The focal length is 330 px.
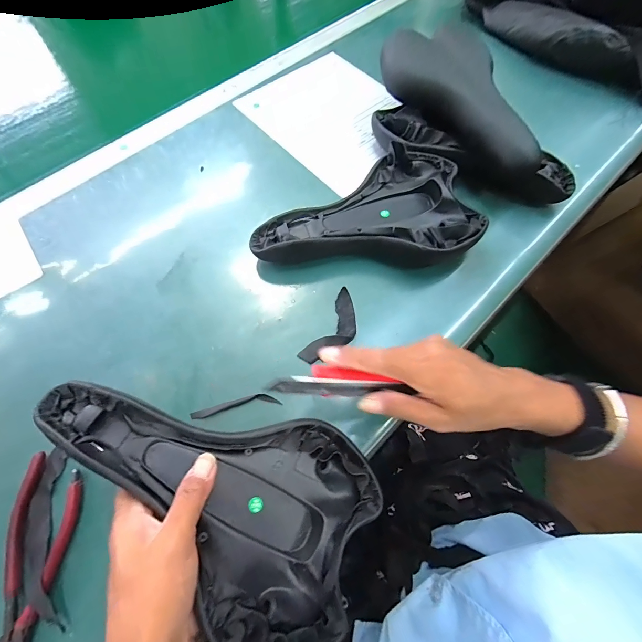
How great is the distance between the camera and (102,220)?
0.414 metres

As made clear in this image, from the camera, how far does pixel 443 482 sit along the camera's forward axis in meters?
0.418

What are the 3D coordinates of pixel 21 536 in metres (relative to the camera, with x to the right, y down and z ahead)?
(-0.254, 0.182, 0.276)

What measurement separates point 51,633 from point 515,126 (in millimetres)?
650

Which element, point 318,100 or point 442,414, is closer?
point 442,414

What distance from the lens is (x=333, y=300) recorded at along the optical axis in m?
0.371

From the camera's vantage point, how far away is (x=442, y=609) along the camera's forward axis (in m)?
0.298

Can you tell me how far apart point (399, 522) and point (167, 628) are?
32.0 centimetres

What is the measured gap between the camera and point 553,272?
104.9cm

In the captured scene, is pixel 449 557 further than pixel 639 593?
Yes

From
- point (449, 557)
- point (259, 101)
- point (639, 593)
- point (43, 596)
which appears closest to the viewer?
point (639, 593)

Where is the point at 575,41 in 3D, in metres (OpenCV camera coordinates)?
(0.397, -0.437, 0.517)

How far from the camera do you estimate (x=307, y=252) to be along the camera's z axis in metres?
0.376

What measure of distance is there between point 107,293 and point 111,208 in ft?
0.428

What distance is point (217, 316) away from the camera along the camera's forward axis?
1.206 ft

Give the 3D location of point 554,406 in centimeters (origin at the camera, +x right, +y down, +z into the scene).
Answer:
(17.3, 6.3, 24.4)

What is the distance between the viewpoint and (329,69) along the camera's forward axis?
0.545 metres

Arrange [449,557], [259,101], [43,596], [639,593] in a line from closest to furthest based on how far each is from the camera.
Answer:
[639,593], [43,596], [449,557], [259,101]

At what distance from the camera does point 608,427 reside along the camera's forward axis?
244mm

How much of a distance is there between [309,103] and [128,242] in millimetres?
350

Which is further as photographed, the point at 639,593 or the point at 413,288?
the point at 413,288

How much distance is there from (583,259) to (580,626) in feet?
3.204

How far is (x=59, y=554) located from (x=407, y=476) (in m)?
0.368
